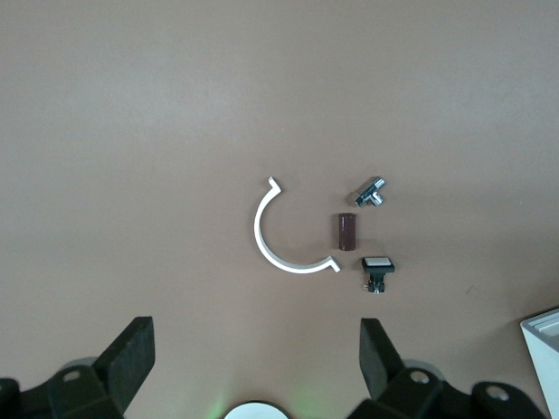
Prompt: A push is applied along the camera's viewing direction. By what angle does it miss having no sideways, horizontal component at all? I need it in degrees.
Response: 12

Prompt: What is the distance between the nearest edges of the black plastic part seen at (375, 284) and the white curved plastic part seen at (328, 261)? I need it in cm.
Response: 3.9

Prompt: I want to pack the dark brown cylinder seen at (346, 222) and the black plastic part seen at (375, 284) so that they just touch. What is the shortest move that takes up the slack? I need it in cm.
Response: 2.8

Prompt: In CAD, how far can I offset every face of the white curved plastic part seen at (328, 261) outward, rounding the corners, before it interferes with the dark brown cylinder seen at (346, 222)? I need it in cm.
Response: 2.1

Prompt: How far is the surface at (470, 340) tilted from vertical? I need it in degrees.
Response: 90

